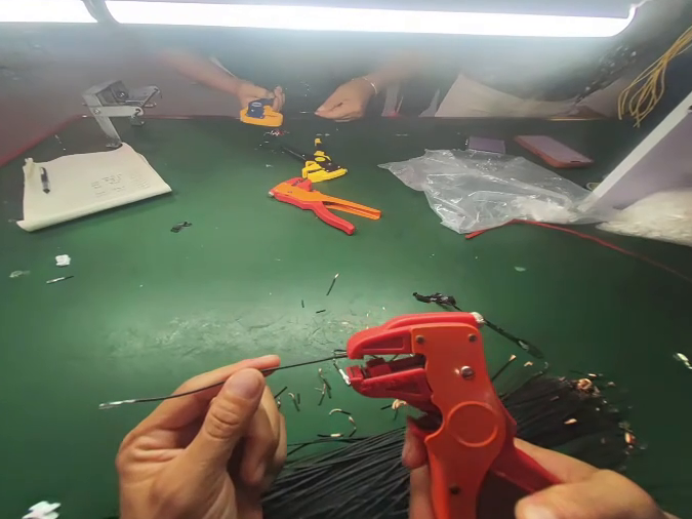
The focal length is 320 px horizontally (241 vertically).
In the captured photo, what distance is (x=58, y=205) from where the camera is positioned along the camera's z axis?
1.432 feet

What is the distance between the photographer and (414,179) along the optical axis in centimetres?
50.0

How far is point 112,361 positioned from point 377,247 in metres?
0.31

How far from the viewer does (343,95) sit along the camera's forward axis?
1.774 feet

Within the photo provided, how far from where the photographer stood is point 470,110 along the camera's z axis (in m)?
0.93

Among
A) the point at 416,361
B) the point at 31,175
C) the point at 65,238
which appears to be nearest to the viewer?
the point at 416,361

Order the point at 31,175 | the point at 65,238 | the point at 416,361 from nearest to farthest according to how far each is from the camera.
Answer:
the point at 416,361
the point at 65,238
the point at 31,175

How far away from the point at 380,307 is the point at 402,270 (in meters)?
0.07

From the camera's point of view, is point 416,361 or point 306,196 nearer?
point 416,361

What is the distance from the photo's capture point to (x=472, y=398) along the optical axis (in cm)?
17.2

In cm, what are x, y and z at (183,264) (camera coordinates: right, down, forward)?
(-19.7, 0.8, 39.1)

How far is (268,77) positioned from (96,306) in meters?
0.64

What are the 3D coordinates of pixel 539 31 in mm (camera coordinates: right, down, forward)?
(120, -186, 176)

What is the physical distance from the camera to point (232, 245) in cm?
41.9

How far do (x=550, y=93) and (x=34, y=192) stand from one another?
1.19 m

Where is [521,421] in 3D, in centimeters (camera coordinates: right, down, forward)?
(13.5, 16.3, 29.3)

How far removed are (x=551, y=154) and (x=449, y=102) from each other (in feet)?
1.66

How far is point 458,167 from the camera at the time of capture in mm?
492

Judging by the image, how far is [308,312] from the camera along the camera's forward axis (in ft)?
1.17

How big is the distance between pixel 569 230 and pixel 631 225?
0.285 ft

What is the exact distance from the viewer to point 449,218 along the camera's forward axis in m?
0.46
